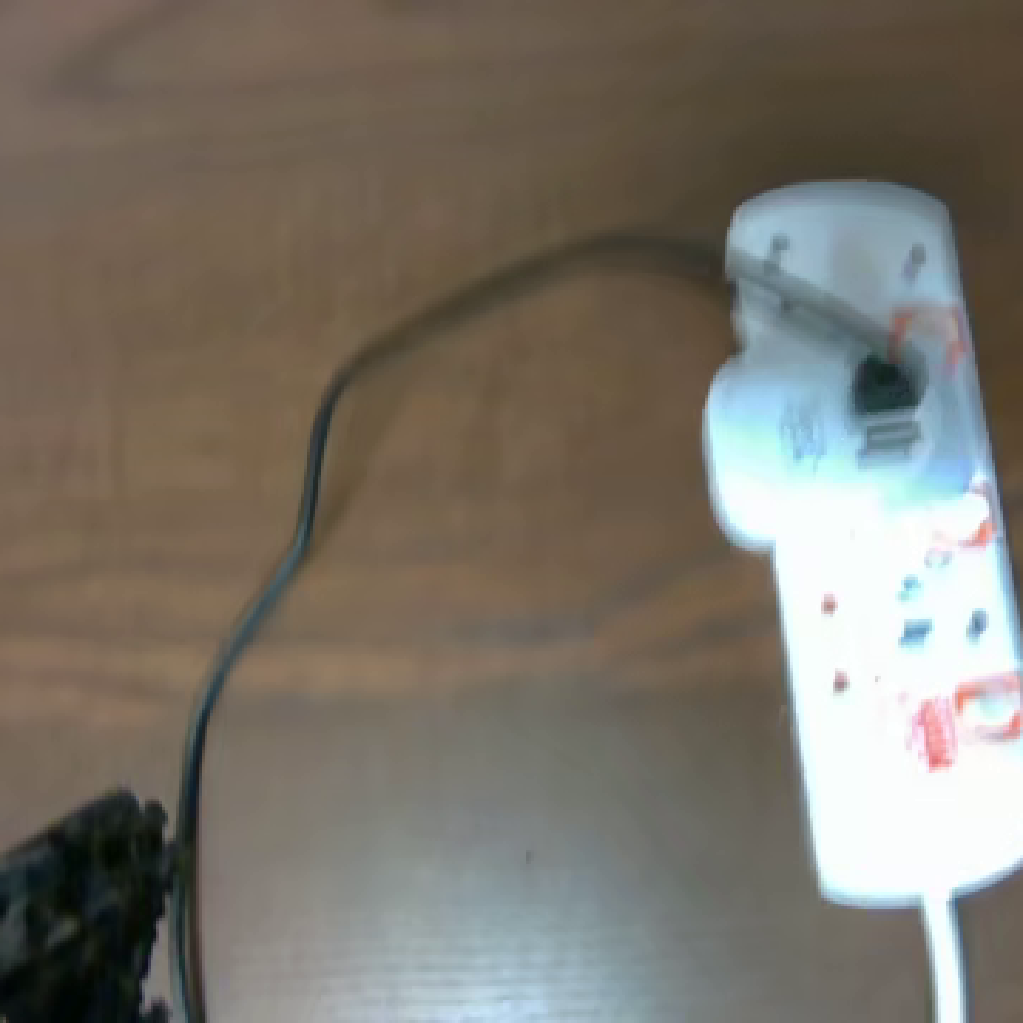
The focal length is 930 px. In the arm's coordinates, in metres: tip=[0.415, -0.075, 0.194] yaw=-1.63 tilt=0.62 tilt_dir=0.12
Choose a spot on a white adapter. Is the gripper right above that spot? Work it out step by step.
White adapter: pixel (842, 424)
Spot straight below the gripper: (668, 735)
Error right in the image ~ 0.047 m
Error up in the image ~ 0.081 m
Image right, in the arm's axes = (cos(yaw), sin(yaw)) = (cos(-1.63), sin(-1.63)) = (-0.059, -0.998)
Image up, in the arm's axes = (-sin(yaw), cos(yaw)) = (0.998, -0.059)
Move = error right * image right + error up * image up = 0.047 * (-0.059, -0.998) + 0.081 * (0.998, -0.059) = (0.078, -0.052) m
New position = tip + move = (0.415, -0.075) + (0.078, -0.052) = (0.493, -0.127) m
Length of the move = sqrt(0.078**2 + (-0.052)**2) = 0.094 m
Lined up (within 0.02 m)? 0.094 >= 0.02, so no
